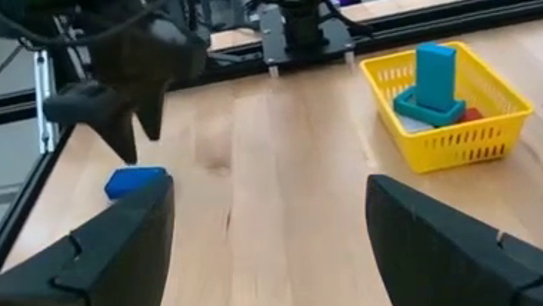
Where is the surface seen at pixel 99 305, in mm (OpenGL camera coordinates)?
(-23, -21, -62)

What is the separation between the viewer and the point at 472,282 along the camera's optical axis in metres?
0.071

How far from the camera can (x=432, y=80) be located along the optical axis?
1.512 feet

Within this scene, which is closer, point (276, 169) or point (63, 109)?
point (63, 109)

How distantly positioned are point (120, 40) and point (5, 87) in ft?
9.775

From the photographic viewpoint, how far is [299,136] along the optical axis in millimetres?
531

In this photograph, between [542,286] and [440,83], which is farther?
[440,83]

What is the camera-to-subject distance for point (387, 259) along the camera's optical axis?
0.098 meters

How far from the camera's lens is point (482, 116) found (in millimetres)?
474

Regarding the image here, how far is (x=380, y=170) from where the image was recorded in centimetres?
46.3

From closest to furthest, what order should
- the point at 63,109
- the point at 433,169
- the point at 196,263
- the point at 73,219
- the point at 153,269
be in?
the point at 153,269 → the point at 63,109 → the point at 196,263 → the point at 433,169 → the point at 73,219

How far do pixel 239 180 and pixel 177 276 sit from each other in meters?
0.125

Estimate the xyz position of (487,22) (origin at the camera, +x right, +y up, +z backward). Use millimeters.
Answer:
(298, 181, -653)

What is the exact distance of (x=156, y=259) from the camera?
0.089 m

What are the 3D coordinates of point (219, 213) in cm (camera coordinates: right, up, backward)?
(-5.1, -5.8, -45.3)

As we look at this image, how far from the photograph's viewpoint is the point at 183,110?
620mm

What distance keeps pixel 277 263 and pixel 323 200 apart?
0.265 ft

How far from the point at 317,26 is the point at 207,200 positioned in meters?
0.317

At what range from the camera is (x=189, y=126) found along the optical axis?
588 mm

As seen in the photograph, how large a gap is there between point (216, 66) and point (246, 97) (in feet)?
0.270

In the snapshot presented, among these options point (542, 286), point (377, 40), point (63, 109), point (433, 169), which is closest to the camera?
point (542, 286)

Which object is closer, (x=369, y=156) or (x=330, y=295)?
(x=330, y=295)

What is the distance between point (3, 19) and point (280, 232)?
0.285m
